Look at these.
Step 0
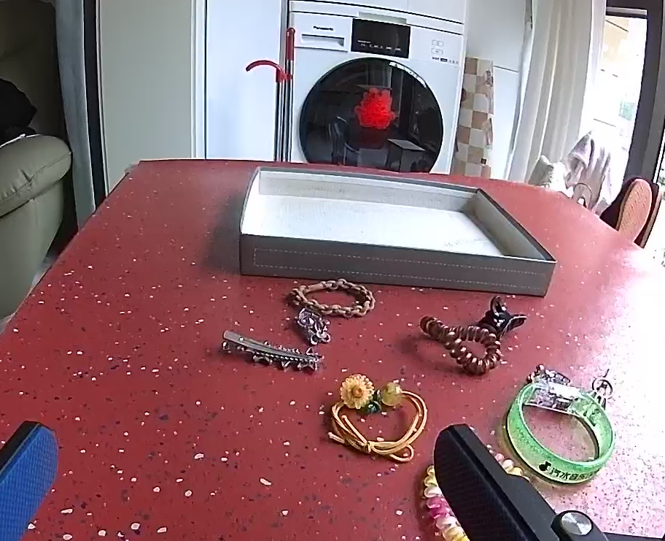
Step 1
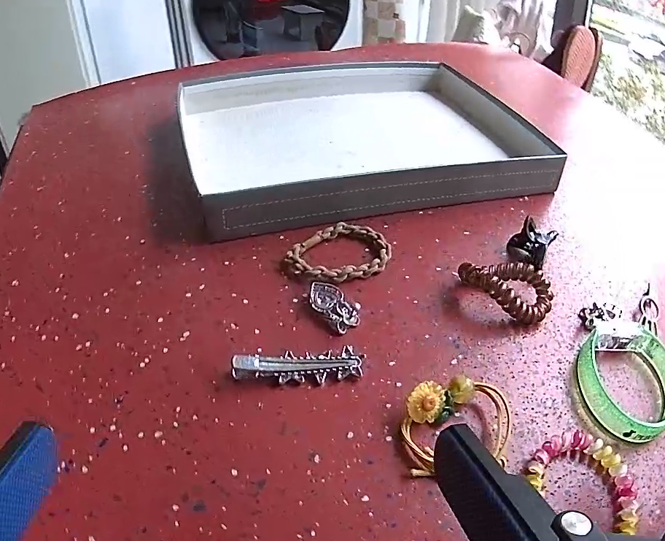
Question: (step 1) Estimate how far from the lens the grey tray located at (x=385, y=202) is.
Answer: 298 mm

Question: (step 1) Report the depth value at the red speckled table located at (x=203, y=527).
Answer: 156 mm

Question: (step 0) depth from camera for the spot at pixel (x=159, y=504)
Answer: 175 mm

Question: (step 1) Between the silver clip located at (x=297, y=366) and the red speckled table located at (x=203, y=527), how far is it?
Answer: 85 mm

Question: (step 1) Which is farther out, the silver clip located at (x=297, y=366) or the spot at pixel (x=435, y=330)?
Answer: the spot at pixel (x=435, y=330)

